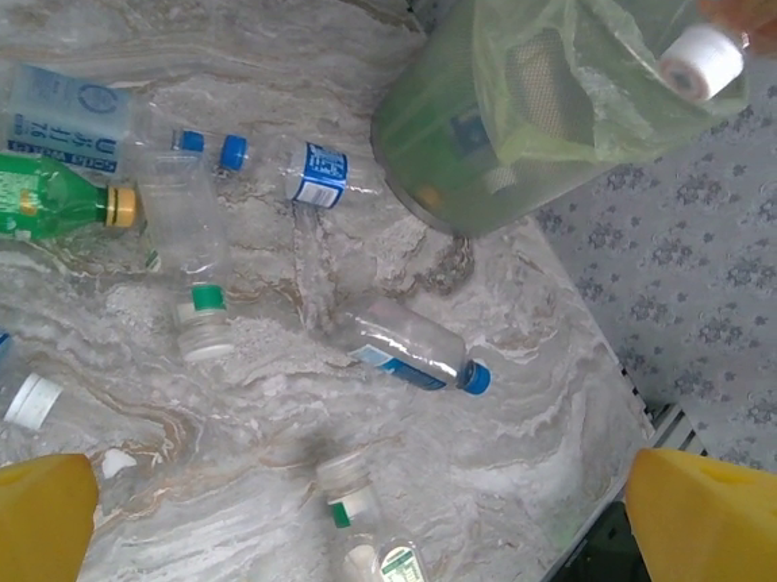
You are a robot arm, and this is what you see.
Prompt: If the blue cap at [234, 147] and the blue-capped bottle at [385, 335] traded places in a tray, with the blue cap at [234, 147] moving to where the blue-capped bottle at [385, 335] is, which way in the image would the blue cap at [234, 147] move, right or left?
Response: Right

Prompt: If every pixel's x is replaced by the image width minus x, which side of the blue-capped bottle at [385, 335] does the blue cap at [234, 147] land on, right or left?
Response: Right

Prompt: Were the photo printed and hung upside down on a wall, which of the blue-capped bottle at [385, 335] or the blue cap at [234, 147] would be seen nearer the floor?
Response: The blue cap

